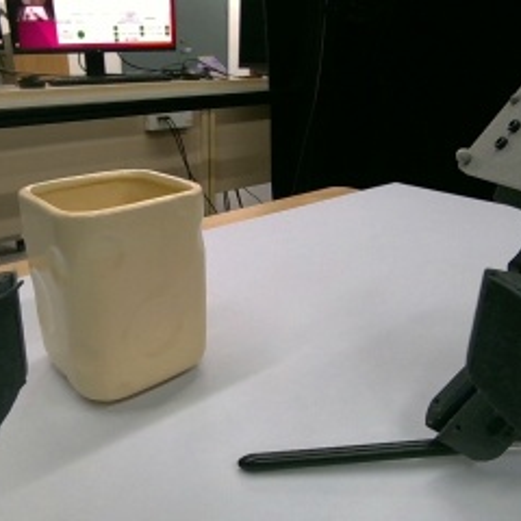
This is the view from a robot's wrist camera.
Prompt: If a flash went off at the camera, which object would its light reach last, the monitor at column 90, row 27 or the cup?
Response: The monitor

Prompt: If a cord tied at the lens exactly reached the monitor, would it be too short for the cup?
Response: No

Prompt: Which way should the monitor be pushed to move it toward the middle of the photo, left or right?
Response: Right

